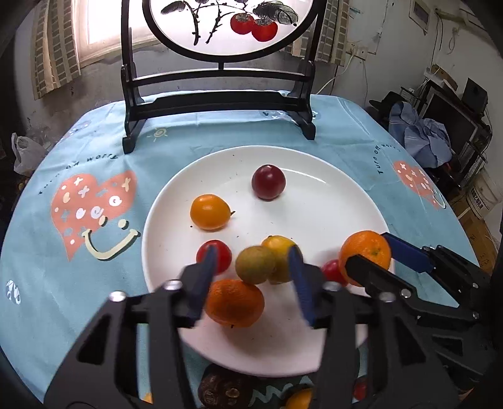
Q1. After exchanging the positions of the small tan round fruit at pixel column 255, row 263 and the yellow tomato at pixel column 210, row 213, would the camera see the yellow tomato at pixel column 210, row 213 as the more distant of the two?
A1. No.

Q2. Which wording, closer to or farther from, turns 'the yellow tomato at pixel column 210, row 213 is ___ the lens than the small tan round fruit at pixel column 255, row 263' into an incorrect statement?
A2. Closer to.

